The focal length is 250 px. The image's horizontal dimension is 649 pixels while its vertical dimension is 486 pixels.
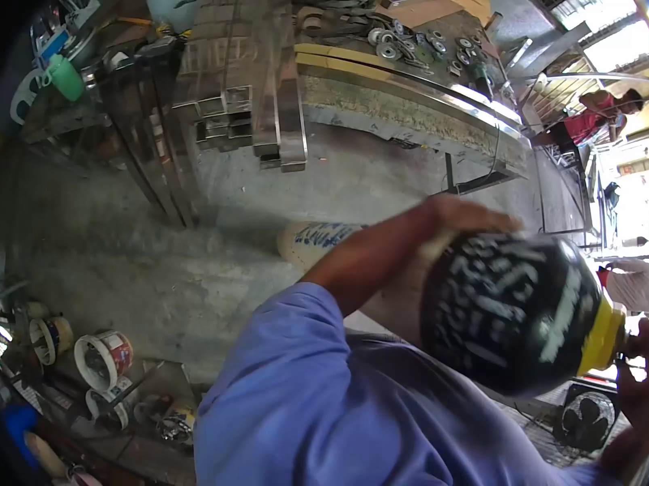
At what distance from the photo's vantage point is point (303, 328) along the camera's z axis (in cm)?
23.3

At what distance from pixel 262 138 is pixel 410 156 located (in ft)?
4.436

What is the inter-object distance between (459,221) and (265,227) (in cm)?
111.6

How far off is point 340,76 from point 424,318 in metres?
0.691

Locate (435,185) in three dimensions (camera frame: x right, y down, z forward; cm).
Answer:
(71.5, -37.8, 148.3)

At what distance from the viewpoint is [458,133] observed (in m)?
0.699

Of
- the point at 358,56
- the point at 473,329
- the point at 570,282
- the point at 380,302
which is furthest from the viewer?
the point at 358,56

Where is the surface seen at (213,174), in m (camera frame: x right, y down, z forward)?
(-0.603, -0.364, 1.218)

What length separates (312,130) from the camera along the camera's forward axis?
136.1 cm

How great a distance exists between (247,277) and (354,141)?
100.5cm

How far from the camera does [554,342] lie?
5.41 inches

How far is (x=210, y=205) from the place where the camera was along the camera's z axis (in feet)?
3.991

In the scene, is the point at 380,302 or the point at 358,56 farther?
the point at 358,56

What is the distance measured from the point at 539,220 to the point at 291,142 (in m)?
2.597

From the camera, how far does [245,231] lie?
127.2cm

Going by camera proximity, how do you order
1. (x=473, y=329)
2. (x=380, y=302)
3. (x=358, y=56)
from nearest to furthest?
(x=473, y=329) → (x=380, y=302) → (x=358, y=56)

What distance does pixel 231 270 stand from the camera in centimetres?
123.9

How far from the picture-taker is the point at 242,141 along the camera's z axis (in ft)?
1.616

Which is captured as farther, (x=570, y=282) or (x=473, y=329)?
(x=473, y=329)

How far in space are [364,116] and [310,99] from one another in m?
0.167

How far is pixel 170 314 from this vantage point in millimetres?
1123

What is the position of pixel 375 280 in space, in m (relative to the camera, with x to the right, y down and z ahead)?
(0.063, 0.047, 0.305)
